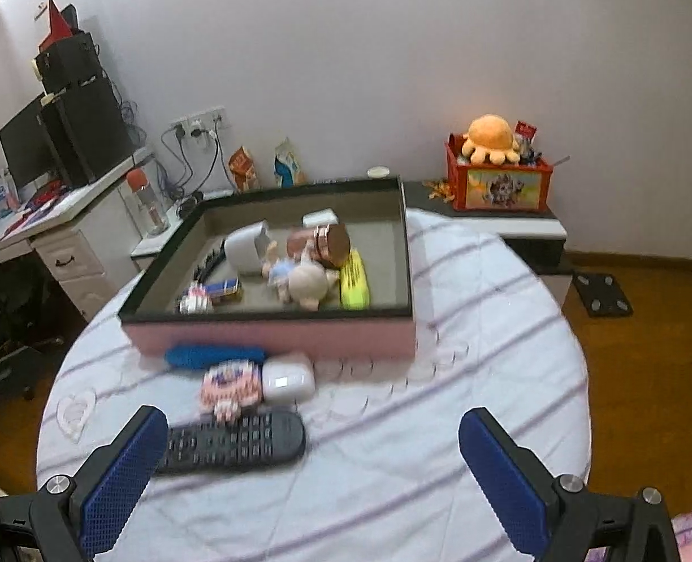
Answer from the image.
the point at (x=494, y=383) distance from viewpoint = 0.249 meters.
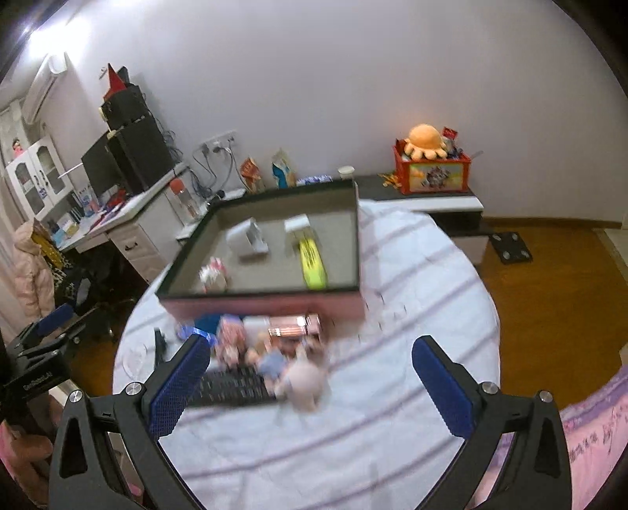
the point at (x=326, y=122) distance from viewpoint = 1.004 meters.
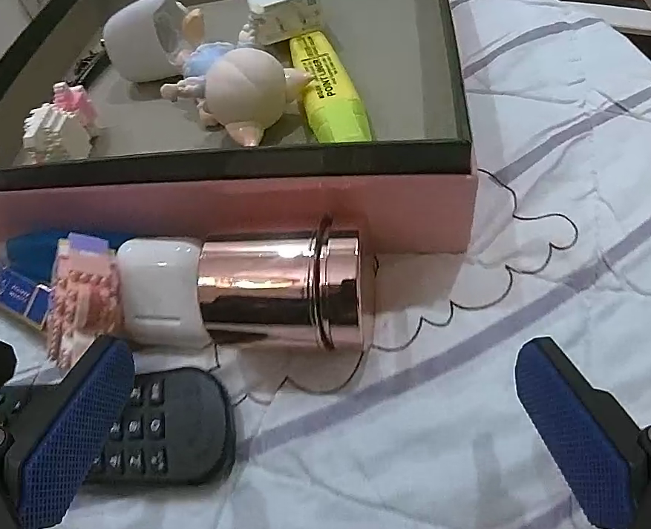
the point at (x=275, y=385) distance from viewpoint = 0.161 meters.
